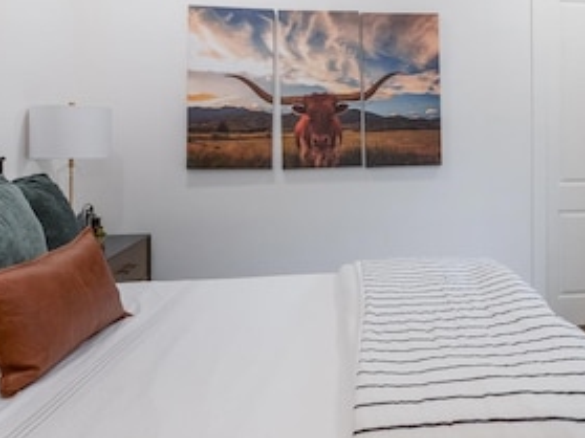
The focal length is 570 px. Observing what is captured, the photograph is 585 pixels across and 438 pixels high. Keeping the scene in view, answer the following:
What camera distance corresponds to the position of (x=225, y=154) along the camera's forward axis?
11.4ft

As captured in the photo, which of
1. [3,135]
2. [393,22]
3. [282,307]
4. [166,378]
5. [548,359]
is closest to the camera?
[548,359]

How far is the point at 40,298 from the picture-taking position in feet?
5.72

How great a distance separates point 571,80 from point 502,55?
1.66 ft

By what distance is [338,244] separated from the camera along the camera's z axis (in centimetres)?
356

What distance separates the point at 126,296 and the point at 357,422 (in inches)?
57.2

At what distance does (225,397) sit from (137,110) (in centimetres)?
239

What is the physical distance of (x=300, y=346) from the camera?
69.5 inches

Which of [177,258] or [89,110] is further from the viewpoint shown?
[177,258]

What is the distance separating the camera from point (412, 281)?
2.13 meters

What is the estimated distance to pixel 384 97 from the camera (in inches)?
133

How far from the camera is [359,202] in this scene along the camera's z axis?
11.6 ft

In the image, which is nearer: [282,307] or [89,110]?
[282,307]

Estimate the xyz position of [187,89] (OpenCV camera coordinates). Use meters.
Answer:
(-0.57, -0.77, 3.45)

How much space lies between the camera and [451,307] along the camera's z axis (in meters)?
1.82

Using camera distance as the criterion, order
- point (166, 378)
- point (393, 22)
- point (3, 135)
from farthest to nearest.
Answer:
point (393, 22), point (3, 135), point (166, 378)

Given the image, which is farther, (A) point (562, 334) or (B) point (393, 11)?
(B) point (393, 11)

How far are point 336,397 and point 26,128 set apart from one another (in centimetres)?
218

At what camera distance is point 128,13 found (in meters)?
3.42

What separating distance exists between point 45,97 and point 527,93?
269 centimetres

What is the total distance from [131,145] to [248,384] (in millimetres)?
2303

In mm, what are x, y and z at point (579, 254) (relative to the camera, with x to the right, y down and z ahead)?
(1902, 249, 3526)

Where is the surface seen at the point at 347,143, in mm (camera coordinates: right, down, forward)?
(348, -464, 3439)
